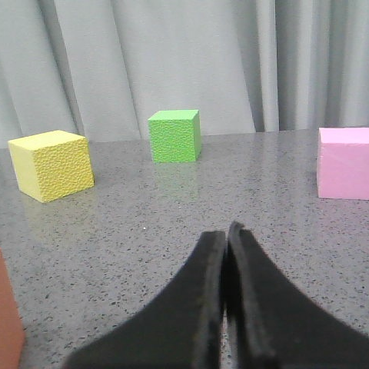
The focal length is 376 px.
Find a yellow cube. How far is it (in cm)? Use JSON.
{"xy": [51, 163], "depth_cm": 39.9}
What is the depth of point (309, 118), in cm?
66.6
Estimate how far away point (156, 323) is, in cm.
6.7
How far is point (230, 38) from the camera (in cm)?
60.1
